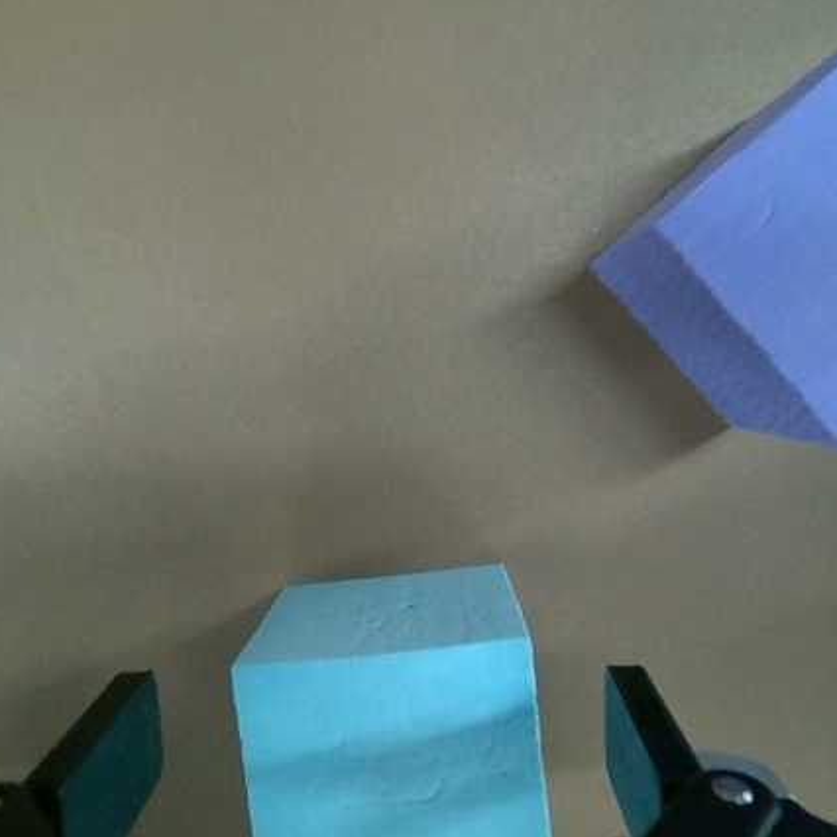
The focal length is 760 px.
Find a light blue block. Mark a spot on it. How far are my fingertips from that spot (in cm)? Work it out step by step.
Where the fingertips would meet: pixel (382, 681), depth ≈ 16.4 cm
Light blue block: pixel (391, 735), depth ≈ 14.5 cm
Forward = object depth − fingertip depth = 14.5 − 16.4 = -1.9 cm
Right of the fingertips ≈ 0.3 cm
Down from the fingertips ≈ 0.4 cm
Distance = √(forward² + right² + down²) = √((-1.9)² + 0.3² + 0.4²) = 2.0 cm
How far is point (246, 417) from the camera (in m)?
0.206
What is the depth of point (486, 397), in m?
0.206
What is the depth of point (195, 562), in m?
0.208
